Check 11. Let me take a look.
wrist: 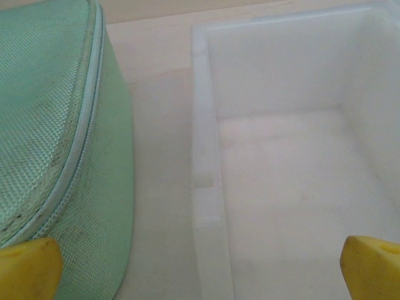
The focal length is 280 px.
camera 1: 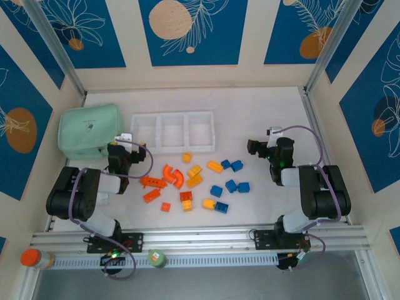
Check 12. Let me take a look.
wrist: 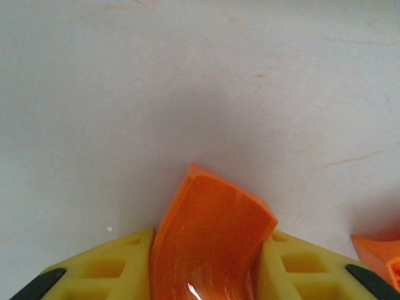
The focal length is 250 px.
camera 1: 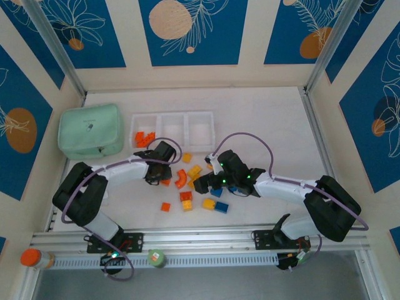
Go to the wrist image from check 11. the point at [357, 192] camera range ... 174 millimeters.
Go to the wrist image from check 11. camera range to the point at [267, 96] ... 213 millimeters.
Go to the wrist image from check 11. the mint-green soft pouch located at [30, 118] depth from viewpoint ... 118 millimeters.
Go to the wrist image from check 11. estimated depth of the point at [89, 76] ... 141 millimeters.
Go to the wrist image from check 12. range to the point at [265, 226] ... 77 millimeters.
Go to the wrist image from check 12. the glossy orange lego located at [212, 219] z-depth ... 75 millimeters.
